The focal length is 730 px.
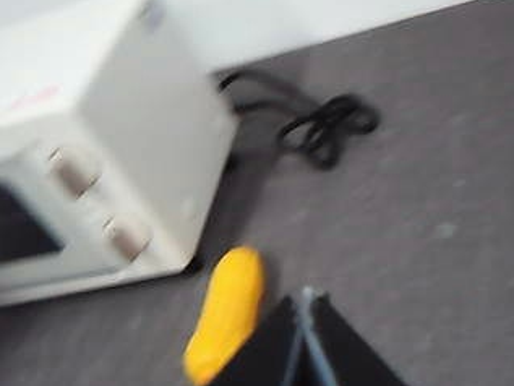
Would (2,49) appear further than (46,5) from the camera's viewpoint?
No

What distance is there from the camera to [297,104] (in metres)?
0.776

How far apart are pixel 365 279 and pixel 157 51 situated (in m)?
0.263

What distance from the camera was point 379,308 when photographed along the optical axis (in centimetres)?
52.9

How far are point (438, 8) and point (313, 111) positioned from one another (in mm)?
233

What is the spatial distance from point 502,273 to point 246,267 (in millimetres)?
196

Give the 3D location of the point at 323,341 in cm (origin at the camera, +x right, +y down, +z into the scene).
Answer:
(1.0, 2.2, 10.8)

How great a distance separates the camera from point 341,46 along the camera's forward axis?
33.28 inches

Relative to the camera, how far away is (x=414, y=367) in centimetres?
48.2

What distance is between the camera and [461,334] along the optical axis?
48.4cm

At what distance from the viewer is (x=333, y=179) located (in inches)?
26.16

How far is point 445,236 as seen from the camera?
55.4 cm

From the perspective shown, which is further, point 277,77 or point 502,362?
point 277,77

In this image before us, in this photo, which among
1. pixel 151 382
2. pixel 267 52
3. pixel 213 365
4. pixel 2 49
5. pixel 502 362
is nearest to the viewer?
pixel 502 362

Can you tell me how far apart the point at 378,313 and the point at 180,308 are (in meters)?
0.180

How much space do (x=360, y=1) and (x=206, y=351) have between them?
48.1cm

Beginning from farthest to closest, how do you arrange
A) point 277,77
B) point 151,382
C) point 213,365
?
point 277,77, point 151,382, point 213,365

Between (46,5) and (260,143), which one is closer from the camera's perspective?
(260,143)

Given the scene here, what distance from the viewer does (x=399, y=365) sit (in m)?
0.487

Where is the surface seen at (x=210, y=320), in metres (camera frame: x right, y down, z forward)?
(-0.034, 0.094, 0.546)

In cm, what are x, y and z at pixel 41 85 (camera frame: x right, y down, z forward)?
(-16.1, -8.1, 56.0)

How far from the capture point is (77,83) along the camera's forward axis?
0.539 meters

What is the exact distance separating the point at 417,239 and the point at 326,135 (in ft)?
0.519
